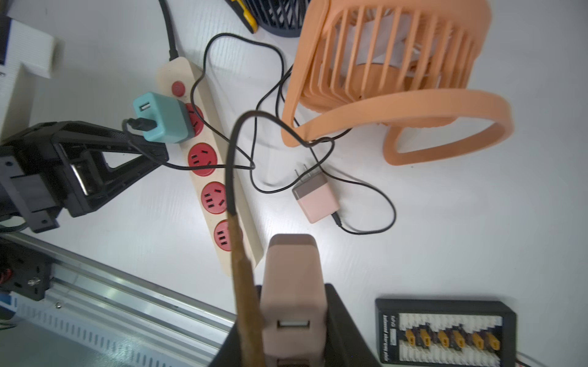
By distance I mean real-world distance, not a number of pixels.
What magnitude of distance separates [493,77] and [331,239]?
0.24 m

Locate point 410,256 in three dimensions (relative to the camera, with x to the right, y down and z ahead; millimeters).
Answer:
(146, 88, 252)

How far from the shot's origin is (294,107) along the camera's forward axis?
0.16 meters

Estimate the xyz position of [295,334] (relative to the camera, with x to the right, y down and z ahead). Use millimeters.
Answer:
(2, 53, 75)

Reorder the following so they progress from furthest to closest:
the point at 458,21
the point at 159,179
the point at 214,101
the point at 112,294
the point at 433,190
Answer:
1. the point at 112,294
2. the point at 159,179
3. the point at 214,101
4. the point at 433,190
5. the point at 458,21

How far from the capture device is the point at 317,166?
0.25 metres

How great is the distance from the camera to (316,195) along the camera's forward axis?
23.5 centimetres

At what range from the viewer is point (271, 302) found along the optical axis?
0.242ft

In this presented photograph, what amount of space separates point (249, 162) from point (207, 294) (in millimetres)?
189

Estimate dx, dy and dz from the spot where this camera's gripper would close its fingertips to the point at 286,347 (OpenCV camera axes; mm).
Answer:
(-2, 7, -20)

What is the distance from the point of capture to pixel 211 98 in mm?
259

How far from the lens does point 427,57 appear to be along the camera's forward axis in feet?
0.39

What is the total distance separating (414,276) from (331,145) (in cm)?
18.2

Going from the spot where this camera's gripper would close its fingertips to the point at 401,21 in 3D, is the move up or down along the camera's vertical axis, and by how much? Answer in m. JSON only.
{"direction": "up", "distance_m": 0.138}

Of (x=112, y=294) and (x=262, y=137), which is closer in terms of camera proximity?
(x=262, y=137)

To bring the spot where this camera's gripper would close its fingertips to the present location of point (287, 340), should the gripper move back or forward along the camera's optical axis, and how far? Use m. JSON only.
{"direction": "back", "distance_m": 0.020}

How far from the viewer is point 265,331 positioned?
74 mm

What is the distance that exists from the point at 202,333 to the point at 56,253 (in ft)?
0.86

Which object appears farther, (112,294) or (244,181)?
(112,294)

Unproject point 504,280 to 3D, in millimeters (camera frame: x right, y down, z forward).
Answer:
(250, 111, 240)

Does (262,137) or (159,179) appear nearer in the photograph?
(262,137)

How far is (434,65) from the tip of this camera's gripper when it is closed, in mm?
145

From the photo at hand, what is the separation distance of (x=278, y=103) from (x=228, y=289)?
0.25 metres

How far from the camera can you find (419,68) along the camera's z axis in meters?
0.12

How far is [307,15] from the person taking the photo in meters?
0.14

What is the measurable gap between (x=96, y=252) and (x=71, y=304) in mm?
97

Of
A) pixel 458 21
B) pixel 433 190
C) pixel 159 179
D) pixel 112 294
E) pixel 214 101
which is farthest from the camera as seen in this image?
pixel 112 294
